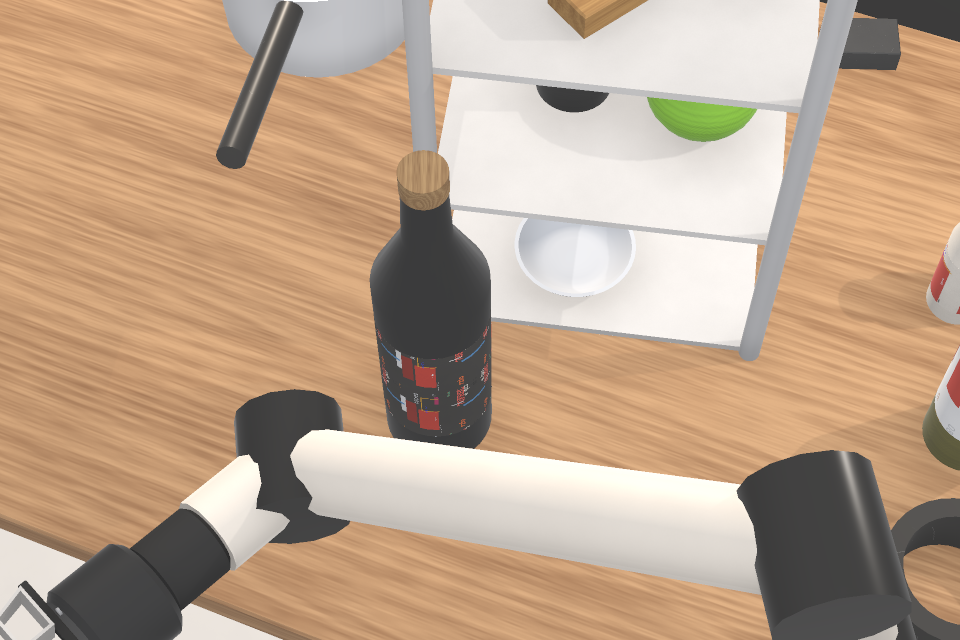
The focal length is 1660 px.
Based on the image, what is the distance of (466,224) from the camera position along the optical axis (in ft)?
4.187

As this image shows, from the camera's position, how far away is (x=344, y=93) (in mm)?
1349

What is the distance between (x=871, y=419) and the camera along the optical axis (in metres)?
1.195

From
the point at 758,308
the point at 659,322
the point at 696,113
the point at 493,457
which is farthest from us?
the point at 659,322

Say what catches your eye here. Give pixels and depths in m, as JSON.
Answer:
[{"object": "bottle", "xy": [433, 315], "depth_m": 1.014}, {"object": "bowl", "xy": [573, 256], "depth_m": 1.256}]

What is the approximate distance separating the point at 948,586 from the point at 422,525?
0.401m

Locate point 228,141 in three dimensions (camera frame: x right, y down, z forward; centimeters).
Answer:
(-17.8, -12.6, 117.2)

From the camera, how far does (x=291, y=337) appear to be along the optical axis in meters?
1.234

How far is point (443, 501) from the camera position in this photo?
92.8 cm

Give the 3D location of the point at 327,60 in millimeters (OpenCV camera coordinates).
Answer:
(-123, -210, 1339)

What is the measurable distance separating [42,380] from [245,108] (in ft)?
0.820

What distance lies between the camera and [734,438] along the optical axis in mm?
1188

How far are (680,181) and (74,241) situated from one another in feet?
1.563

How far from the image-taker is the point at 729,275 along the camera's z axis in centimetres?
125.1

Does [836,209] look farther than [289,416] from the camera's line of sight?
Yes

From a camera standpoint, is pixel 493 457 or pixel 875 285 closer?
pixel 493 457

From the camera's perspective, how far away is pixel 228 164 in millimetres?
1182

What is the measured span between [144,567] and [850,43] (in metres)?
0.724
